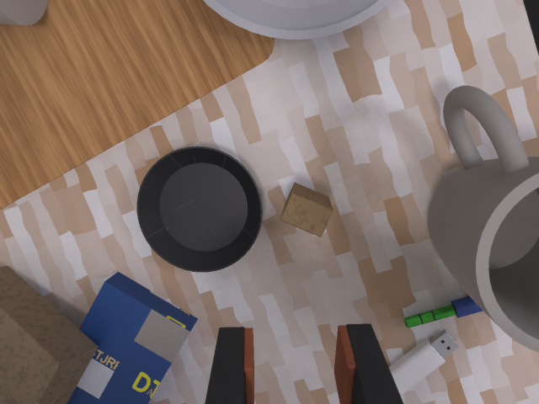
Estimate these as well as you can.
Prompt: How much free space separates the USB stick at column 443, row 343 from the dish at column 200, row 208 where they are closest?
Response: 113 millimeters

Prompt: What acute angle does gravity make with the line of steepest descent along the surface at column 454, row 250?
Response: 1°

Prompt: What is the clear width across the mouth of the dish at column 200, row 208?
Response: 72 millimeters

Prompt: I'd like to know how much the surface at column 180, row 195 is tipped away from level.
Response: 0°

